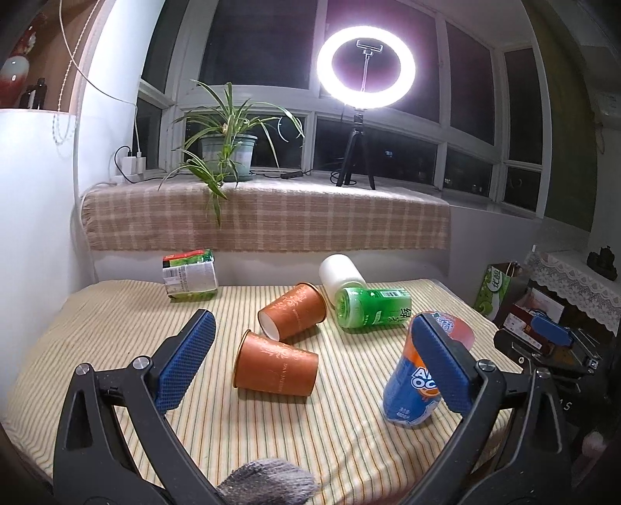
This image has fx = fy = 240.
Give me the direct distance from the spot at pixel (238, 246) to the green labelled container at (375, 308). Use cm. Leave out the unit. 29.7
I'd like the distance from the camera to the white cup at (342, 274). Use cm. Leave out the unit. 41.2
Depth of the green labelled container at (375, 308) from the viewer? Use cm. Leave out the unit. 35.1
What's the depth to the spot at pixel (197, 159)? Use cm. Leave out the unit. 37.0
I want to know how far the spot at pixel (253, 182) is from the camera. Use cm. Leave out the unit. 51.8
The spot at pixel (468, 403) and the spot at pixel (327, 63): how much farther off is the second one? Use cm. Leave out the unit. 45.3
